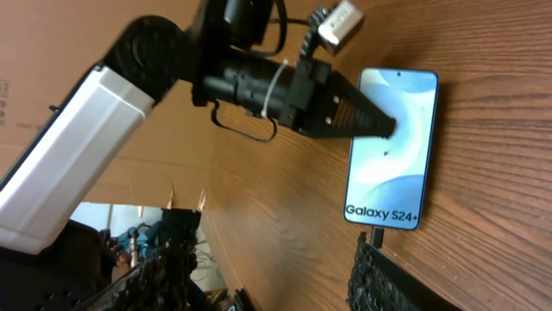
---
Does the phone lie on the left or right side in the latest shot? right
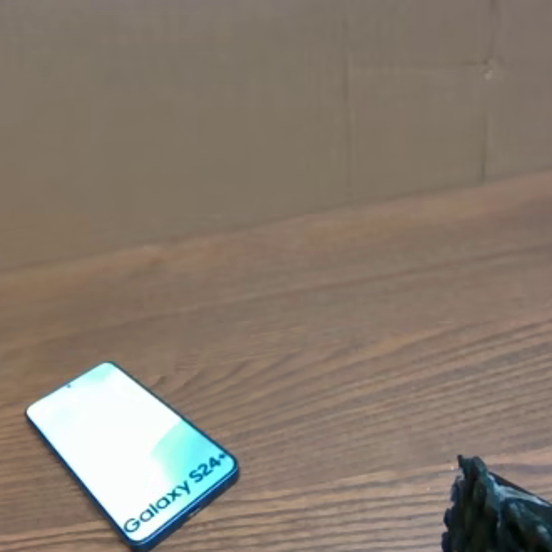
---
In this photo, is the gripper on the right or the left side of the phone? right
